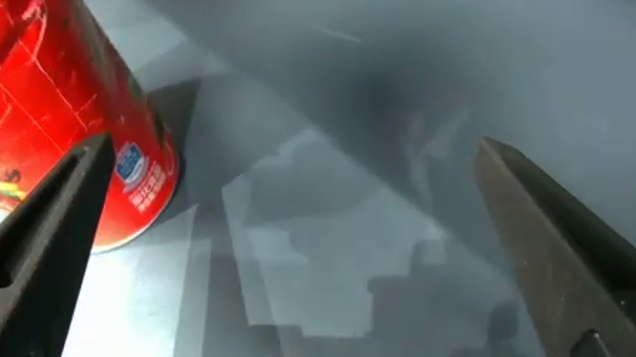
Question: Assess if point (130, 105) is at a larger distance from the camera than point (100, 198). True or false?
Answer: true

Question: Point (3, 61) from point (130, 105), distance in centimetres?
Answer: Approximately 5.0 cm.

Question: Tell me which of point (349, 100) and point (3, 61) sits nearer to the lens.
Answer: That would be point (3, 61).

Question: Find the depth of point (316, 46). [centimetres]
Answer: Point (316, 46) sits about 23.3 cm away.

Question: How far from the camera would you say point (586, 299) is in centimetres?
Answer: About 8.5 cm.

